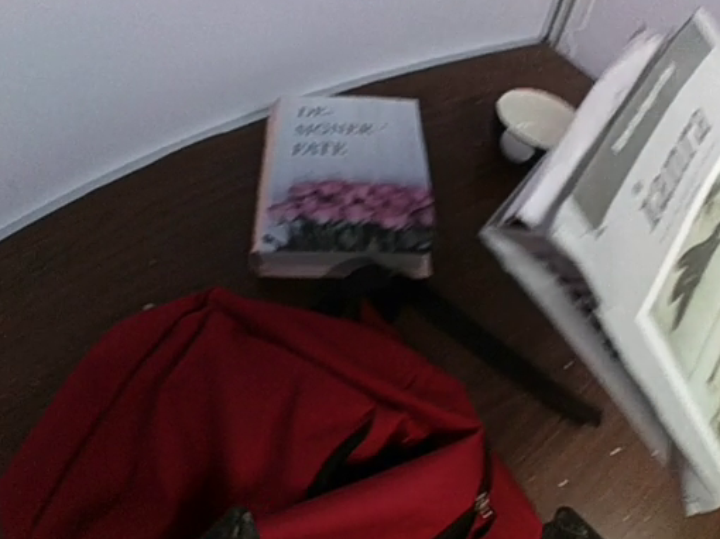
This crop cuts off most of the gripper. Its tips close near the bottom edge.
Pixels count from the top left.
(1) Should the TCP slide left or right to align with the red fabric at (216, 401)?
Solution: left
(2) need to line the fingers up with the book at (345, 186), which way, left or right?
Solution: left
(3) How far does the hand need to go straight ahead to be even with the red fabric in inches? Number only.
Solution: 6.5
